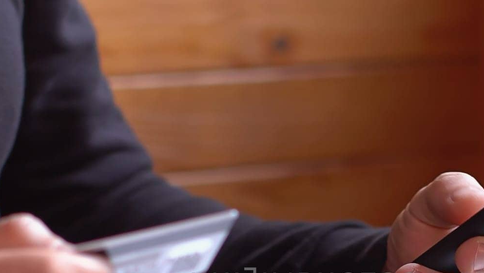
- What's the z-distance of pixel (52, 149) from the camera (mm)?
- 1039 mm
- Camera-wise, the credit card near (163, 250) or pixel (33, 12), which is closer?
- the credit card near (163, 250)
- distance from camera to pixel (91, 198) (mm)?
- 1036 mm
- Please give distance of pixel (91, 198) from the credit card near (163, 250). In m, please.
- 0.473 m
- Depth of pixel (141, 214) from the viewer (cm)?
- 101.0 cm
